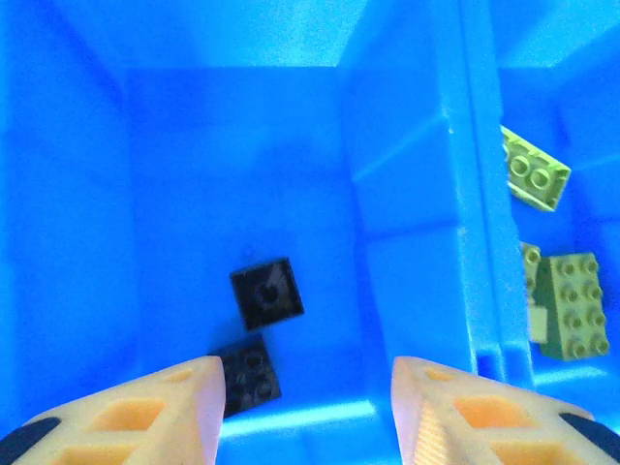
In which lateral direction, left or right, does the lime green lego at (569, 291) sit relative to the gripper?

right

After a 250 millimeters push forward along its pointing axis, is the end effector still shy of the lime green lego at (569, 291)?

nope

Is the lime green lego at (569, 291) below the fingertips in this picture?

nope

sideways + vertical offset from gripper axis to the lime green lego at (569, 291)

right 159 millimeters, down 58 millimeters

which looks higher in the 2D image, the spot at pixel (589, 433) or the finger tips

the finger tips

